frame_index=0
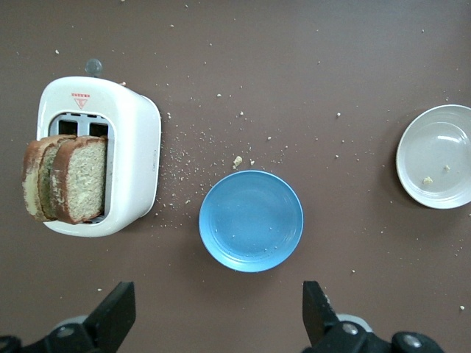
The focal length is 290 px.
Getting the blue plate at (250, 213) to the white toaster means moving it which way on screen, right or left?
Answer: Left
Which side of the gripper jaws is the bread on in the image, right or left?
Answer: Left
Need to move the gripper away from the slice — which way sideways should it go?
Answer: Right
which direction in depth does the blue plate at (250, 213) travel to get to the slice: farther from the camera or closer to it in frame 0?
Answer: Closer
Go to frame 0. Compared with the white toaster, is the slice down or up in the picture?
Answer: Down
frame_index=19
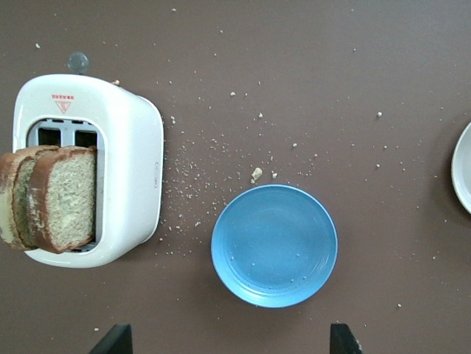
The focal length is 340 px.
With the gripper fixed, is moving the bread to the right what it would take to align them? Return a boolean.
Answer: True
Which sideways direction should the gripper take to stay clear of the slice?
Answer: Right
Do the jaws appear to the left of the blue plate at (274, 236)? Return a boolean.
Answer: True
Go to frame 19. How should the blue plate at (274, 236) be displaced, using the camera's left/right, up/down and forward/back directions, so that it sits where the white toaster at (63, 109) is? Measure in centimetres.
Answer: 24.3 cm to the left, then 15.7 cm up, then 17.8 cm back
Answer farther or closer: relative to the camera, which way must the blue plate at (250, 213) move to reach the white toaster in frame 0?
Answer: Closer
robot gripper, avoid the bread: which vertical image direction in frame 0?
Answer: Down
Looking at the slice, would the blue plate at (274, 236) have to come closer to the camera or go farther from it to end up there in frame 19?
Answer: Closer
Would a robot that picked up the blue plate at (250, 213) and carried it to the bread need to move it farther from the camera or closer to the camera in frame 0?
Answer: Closer
